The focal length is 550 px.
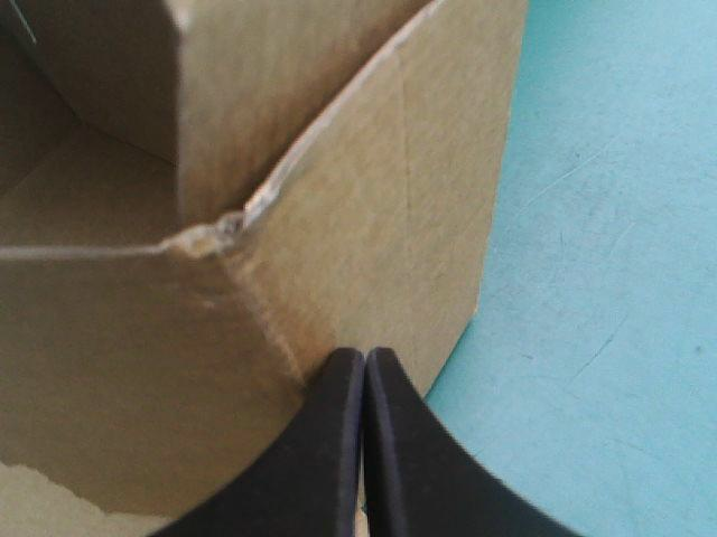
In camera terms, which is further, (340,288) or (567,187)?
(567,187)

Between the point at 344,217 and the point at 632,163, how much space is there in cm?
24.2

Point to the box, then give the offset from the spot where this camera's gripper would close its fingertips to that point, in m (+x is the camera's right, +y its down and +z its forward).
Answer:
(420, 201), offset (0.015, -0.043, 0.019)

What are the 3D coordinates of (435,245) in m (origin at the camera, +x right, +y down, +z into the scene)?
(0.024, 0.001, 0.167)

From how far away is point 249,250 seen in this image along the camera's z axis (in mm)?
82

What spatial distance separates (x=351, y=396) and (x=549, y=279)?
198mm

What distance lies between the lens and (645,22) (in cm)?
34.1

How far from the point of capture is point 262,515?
0.062 m

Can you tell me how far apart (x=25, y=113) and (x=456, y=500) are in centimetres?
35.5

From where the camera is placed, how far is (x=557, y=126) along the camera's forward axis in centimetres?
31.1

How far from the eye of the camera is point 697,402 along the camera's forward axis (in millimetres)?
235

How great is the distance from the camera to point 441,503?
0.066 metres

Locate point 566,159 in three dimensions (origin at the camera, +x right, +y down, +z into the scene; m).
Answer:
(0.113, -0.045, 0.300)

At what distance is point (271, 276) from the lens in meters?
0.089

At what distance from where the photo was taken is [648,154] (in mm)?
296

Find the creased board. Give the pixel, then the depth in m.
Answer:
[370, 167], 0.109 m

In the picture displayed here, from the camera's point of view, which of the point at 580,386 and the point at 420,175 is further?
the point at 580,386
